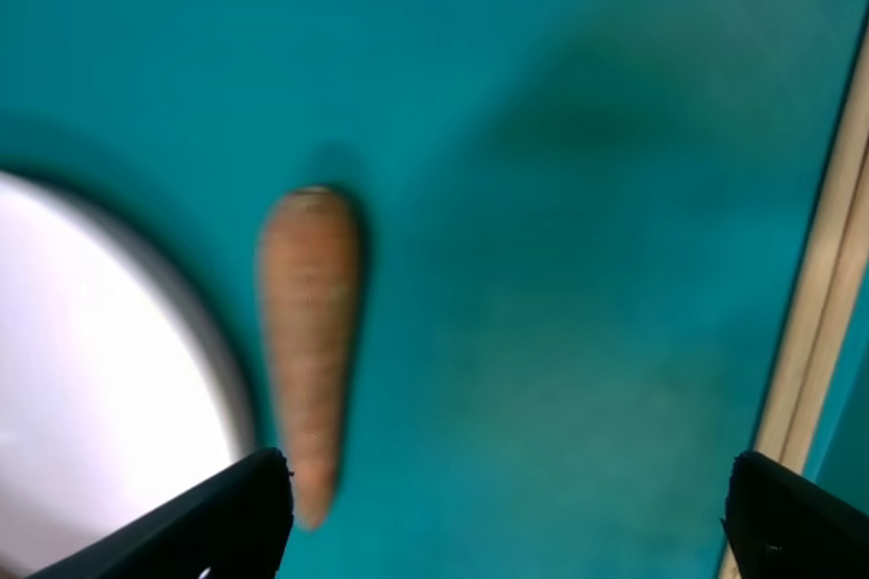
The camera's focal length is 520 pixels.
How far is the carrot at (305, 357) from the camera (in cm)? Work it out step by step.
Actual size: about 2.4 cm
Endpoints: (269, 357), (350, 357)
Apparent size = 350 - 269 = 81 px
Distance from the camera = focal length * actual size / apparent size = 520 * 2.4 / 81 = 15.4 cm
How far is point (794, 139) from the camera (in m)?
0.134
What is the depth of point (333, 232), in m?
0.148
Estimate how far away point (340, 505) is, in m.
0.207
